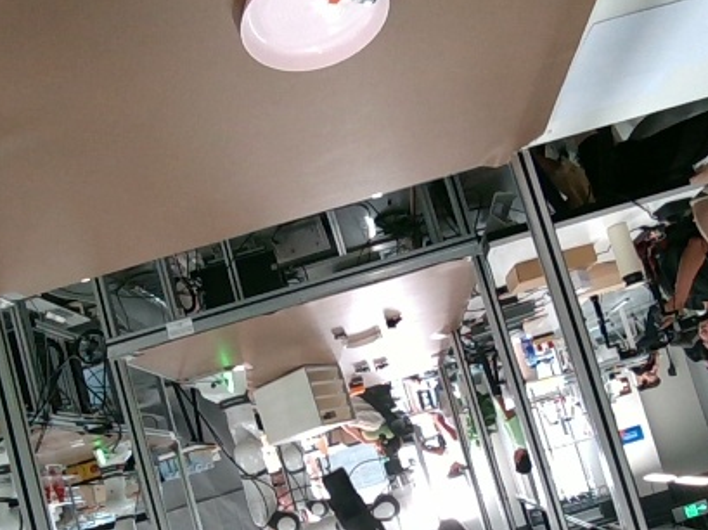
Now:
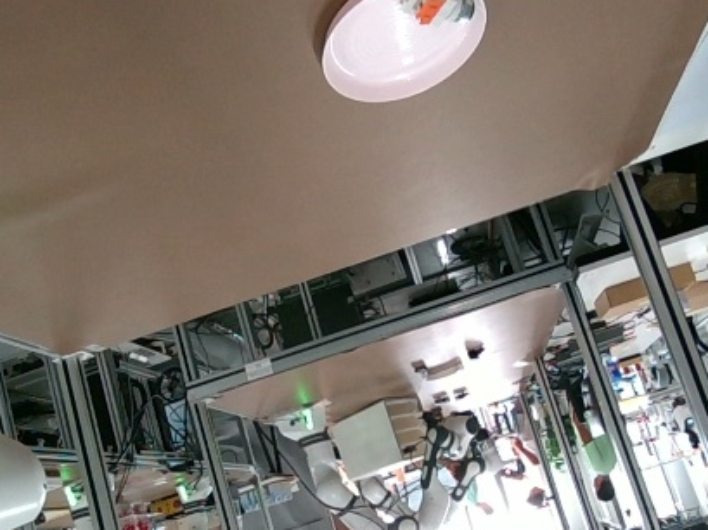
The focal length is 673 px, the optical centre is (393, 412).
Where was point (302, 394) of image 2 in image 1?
[223, 356]
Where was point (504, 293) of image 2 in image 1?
[420, 263]
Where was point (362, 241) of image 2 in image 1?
[281, 203]
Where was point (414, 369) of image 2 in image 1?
[334, 336]
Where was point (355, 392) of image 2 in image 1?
[276, 357]
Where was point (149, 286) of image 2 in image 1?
[72, 235]
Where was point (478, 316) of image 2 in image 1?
[395, 284]
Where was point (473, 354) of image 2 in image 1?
[391, 323]
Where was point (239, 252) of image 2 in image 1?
[162, 206]
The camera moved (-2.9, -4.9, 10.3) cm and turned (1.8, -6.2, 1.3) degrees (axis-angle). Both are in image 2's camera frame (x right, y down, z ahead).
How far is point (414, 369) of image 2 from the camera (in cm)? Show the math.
In image 1: (334, 336)
Lens distortion: small
With the camera's turn undone = (334, 336) rotated by (-1.8, 6.2, -1.3) degrees = (406, 358)
Disparity in y = 358 - 369 = -11 px
Pixels from centre = 358 - 412 = -54 px
Depth = (focal length · move down - pixels from centre · move ahead) / disparity = (673 · (-4.9) - (-54) · 10.3) / (-11) = (-3297.7 - (-556.2)) / (-11) = -2741.5 / (-11) = 249.2 cm
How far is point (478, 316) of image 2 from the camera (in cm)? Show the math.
In image 1: (395, 284)
Lens distortion: small
With the camera's turn undone = (395, 284) rotated by (-1.8, 6.2, -1.3) degrees = (465, 304)
Disparity in x = 465 - 478 = -13 px
Pixels from centre = 465 - 393 = 72 px
Depth = (focal length · move right - pixels from centre · move ahead) / disparity = (673 · (-2.9) - 72 · 10.3) / (-13) = (-1951.7 - 741.6) / (-13) = -2693.3 / (-13) = 207.2 cm
